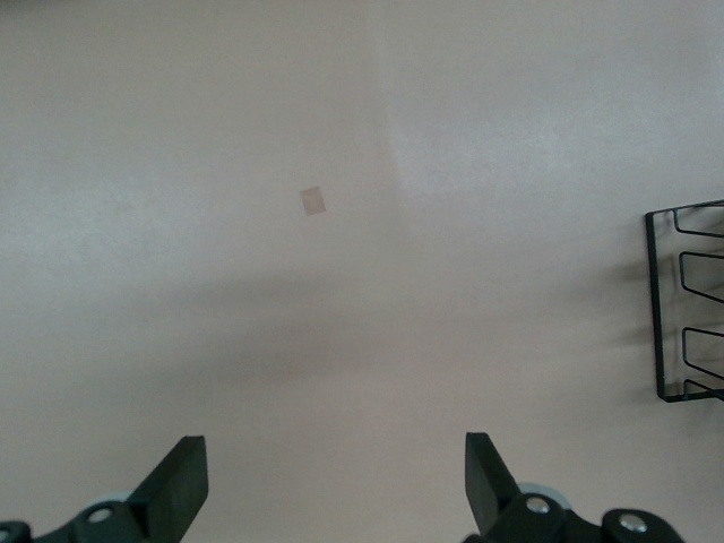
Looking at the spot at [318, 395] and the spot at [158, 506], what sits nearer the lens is the spot at [158, 506].
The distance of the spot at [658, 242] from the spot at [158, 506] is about 555 mm.
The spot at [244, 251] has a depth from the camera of 518 mm.
